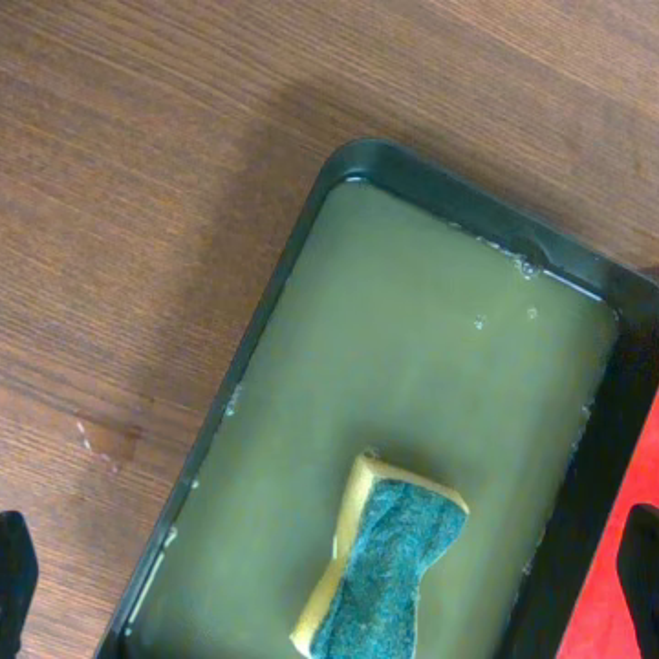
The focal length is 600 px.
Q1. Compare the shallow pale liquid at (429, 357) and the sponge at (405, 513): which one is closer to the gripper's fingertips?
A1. the sponge

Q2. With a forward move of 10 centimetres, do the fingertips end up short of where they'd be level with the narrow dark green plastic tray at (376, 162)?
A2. yes

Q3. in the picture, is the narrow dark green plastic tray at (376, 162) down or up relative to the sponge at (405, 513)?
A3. up

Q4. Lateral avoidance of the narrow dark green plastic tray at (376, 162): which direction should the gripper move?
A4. left

